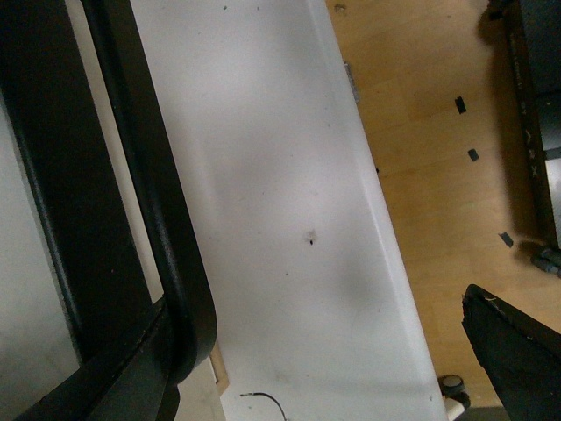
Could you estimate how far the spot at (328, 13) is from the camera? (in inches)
9.0in
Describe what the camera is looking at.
The camera looks down at a large, smooth surface with a long rounded bar beside it. Part of the floor shows on the other side, and there are dark gripper parts along the bottom of the view.
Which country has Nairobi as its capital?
Kenya
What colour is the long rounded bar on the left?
The long rounded bar is black.
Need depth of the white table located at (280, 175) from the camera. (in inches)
9.7in
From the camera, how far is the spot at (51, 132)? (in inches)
3.7in
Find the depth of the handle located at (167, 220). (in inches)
3.5in
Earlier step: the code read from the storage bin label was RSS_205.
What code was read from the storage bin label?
The code read from the storage bin label was RSS_205.
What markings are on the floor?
Small dark rectangular marks
